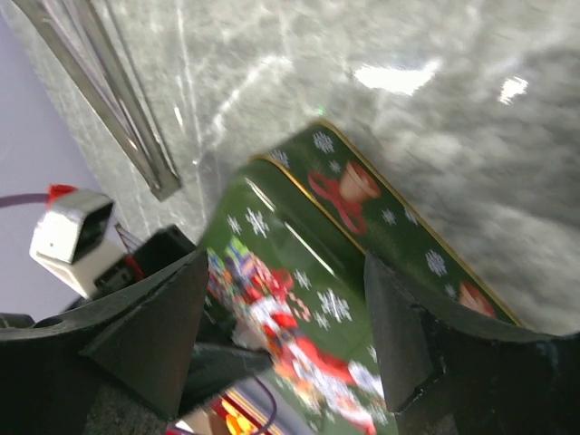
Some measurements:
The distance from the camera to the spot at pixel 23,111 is 49.3cm.
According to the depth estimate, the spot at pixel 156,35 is 24.7cm from the camera.
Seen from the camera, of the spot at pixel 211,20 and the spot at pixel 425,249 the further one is the spot at pixel 211,20.
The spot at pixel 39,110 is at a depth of 50.4cm.
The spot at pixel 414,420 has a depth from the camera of 8.5cm.
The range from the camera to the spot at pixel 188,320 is 12.2cm.
